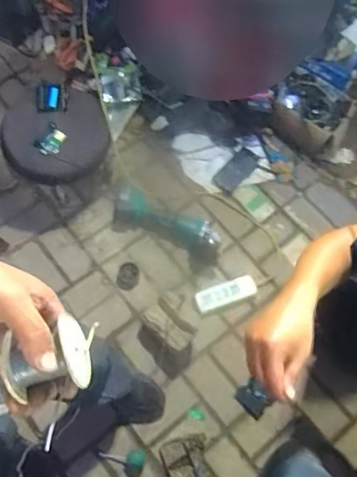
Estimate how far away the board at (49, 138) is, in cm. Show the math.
Edges: (61, 130), (41, 153)
Physical size ≈ 8.6 cm
Size in the image = √((61 - 41)² + (153 - 130)²) = 30 px
Focal length ≈ 480 px
Depth = focal length × physical size / size in the image = 480 × 8.6 / 30 = 137.6 cm
